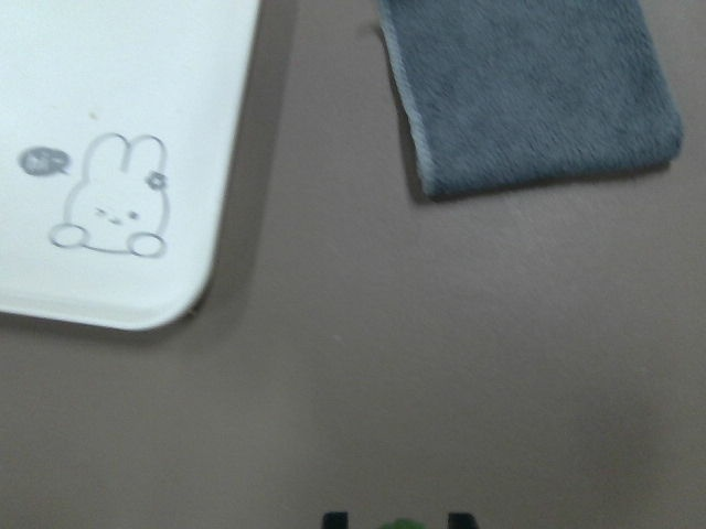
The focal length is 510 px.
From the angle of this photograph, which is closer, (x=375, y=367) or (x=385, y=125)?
(x=375, y=367)

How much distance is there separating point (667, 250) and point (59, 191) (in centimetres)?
29.8

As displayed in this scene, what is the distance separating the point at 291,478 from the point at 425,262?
11.4cm

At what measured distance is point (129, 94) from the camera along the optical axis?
27.2 centimetres

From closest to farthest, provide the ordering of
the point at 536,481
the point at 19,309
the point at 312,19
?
the point at 536,481, the point at 19,309, the point at 312,19

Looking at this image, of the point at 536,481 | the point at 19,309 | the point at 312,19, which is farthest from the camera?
the point at 312,19

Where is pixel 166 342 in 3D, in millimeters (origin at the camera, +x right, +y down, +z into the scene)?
(-89, 38, 242)

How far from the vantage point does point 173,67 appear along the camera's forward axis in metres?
0.27

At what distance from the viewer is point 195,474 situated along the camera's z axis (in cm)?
22.8

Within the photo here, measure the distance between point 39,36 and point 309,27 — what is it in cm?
15.4

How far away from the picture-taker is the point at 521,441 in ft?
0.72

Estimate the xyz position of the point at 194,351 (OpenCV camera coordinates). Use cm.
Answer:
(-7.5, 4.2, 24.0)

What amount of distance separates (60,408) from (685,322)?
0.29m

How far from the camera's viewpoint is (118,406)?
0.24m

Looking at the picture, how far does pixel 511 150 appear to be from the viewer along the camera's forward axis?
0.767 feet

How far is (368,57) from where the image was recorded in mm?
266

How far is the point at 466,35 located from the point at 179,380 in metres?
0.22

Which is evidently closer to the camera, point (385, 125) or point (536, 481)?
point (536, 481)

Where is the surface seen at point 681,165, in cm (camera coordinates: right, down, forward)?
(15.4, -4.6, 23.9)

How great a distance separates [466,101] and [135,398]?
210mm

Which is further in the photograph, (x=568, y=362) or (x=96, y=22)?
(x=96, y=22)

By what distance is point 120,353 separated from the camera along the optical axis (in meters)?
0.24

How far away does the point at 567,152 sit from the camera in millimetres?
233
